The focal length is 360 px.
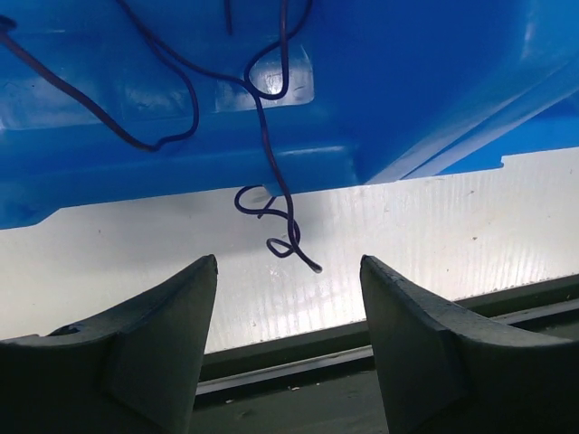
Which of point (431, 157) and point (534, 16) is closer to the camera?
point (534, 16)

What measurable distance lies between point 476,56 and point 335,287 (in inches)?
6.01

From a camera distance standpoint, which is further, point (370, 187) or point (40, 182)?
point (370, 187)

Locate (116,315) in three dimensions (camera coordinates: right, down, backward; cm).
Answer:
(-4.2, 2.2, -8.5)

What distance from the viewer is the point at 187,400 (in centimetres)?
11.0

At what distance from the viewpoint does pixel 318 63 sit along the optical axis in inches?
5.49

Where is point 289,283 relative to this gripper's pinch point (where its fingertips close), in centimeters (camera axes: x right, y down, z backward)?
(0.1, 1.5, -3.9)

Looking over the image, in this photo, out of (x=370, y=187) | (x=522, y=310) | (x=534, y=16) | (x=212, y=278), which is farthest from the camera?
(x=522, y=310)

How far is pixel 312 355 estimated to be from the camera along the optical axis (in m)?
0.213

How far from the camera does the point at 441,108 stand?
67mm

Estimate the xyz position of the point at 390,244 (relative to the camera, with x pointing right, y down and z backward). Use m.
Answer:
(0.053, 0.012, -0.190)

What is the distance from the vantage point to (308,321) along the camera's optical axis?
0.201 metres

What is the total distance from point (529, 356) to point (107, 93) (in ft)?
0.499

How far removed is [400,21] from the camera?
0.077m

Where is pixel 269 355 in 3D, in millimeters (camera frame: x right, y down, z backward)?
(-13, 78, -206)

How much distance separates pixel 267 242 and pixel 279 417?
121 millimetres

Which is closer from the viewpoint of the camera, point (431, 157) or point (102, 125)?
point (431, 157)

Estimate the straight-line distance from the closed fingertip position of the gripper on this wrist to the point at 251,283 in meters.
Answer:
0.042

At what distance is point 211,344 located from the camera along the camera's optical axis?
195mm

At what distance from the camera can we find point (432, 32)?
2.60 inches

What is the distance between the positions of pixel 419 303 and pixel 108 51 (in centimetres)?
13.8

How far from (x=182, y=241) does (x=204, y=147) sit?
0.074 metres

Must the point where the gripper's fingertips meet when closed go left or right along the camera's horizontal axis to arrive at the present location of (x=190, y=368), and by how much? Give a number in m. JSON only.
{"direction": "left", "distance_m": 0.031}

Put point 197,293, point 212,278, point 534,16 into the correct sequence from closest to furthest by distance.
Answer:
point 534,16 → point 197,293 → point 212,278

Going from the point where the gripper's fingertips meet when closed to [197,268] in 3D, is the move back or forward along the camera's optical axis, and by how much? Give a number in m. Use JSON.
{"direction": "back", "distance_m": 0.024}

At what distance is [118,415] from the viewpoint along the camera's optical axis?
6.9 centimetres

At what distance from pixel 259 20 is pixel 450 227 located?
0.462 feet
